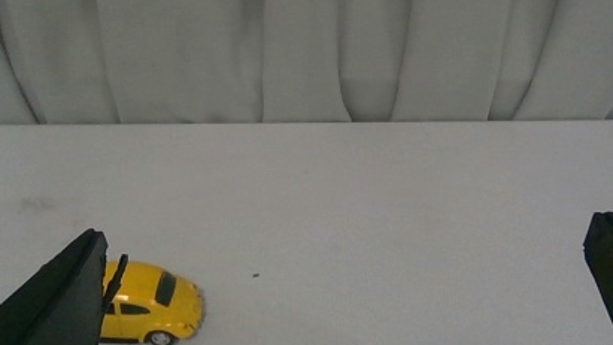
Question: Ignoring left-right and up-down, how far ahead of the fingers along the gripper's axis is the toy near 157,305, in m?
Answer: 0.177 meters forward.

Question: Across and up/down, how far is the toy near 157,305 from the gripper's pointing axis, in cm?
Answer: It's 8.1 centimeters to the left and 22.4 centimeters down in the gripper's frame.

